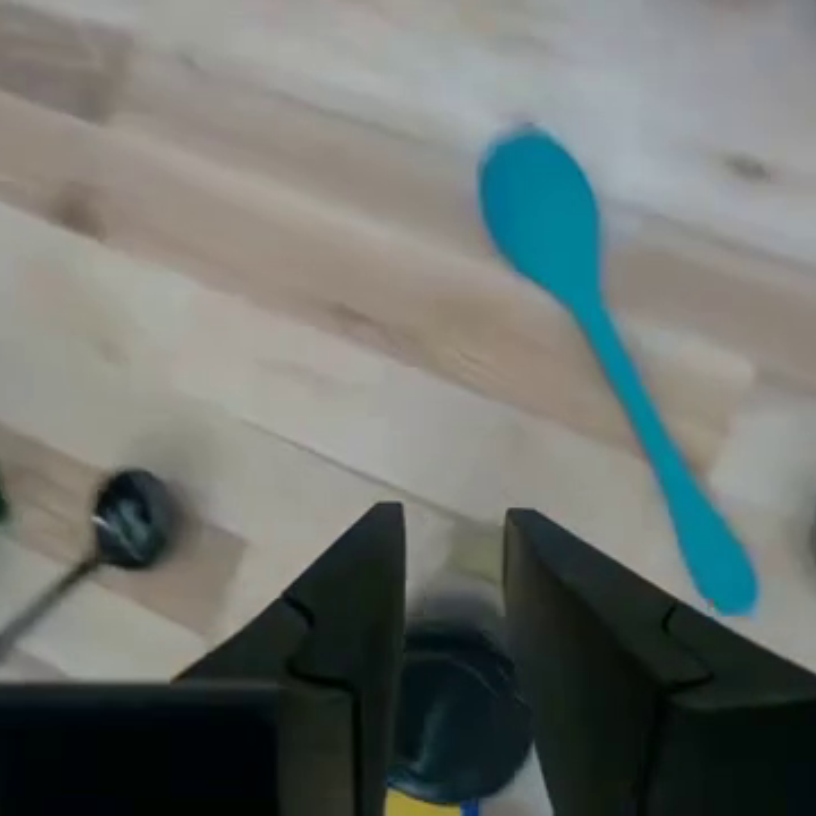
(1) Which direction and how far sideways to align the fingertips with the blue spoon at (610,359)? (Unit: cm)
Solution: Close to 6.5 centimeters right.
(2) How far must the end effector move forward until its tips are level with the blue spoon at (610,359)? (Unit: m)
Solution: 0.146 meters from the fingertips.
